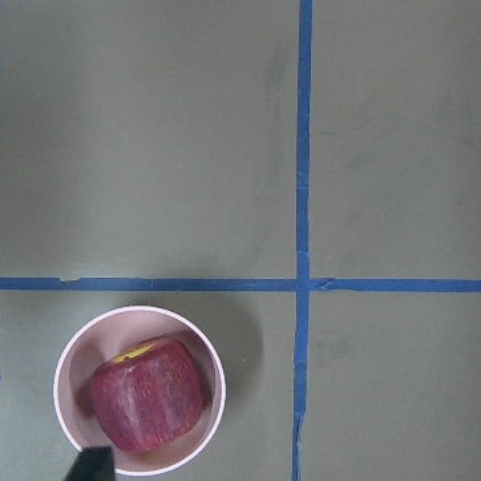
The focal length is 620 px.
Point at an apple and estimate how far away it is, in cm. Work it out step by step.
Pixel: (146, 389)
Edge pixels: (98, 423), (197, 368)
Apparent span = √((197 - 98)² + (423 - 368)²) = 113 px
Actual span ≈ 7.9 cm
Distance from the camera = focal length × actual span / apparent span = 620 × 7.9 / 113 = 43.3 cm
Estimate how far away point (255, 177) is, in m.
0.481
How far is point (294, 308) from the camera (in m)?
0.486
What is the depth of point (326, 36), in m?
0.478
